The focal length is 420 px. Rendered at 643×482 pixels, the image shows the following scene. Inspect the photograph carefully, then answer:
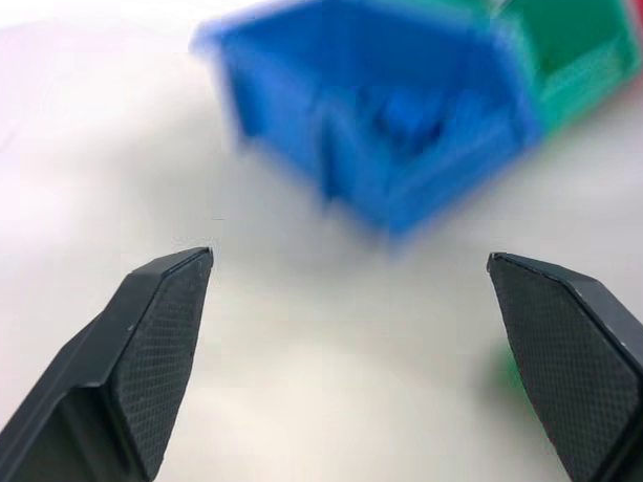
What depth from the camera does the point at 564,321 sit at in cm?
7.3

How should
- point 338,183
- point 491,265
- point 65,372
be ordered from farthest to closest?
point 338,183
point 491,265
point 65,372

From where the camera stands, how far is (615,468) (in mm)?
61

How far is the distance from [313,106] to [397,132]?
0.077m

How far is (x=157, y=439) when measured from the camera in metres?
0.069

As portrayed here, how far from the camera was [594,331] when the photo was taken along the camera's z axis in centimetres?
6.6

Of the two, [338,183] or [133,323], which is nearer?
[133,323]

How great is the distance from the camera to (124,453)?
2.44 inches

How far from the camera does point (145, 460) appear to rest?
6.5cm

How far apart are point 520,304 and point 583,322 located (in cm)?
2.0

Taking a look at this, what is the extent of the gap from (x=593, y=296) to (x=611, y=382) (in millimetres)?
15

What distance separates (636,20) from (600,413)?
32.6cm

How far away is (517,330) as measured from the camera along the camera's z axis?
0.088 meters

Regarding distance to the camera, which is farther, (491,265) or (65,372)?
(491,265)

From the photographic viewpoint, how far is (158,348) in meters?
0.070

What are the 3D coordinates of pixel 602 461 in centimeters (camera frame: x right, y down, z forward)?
(4.3, 3.4, 6.3)

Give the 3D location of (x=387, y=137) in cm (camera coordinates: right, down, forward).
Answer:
(4.1, -6.4, 25.6)

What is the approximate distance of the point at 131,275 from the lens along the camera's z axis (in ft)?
0.248

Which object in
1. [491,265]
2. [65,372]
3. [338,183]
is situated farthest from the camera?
[338,183]

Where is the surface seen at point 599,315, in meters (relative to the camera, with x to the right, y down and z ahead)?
(0.045, 0.012, 0.067)
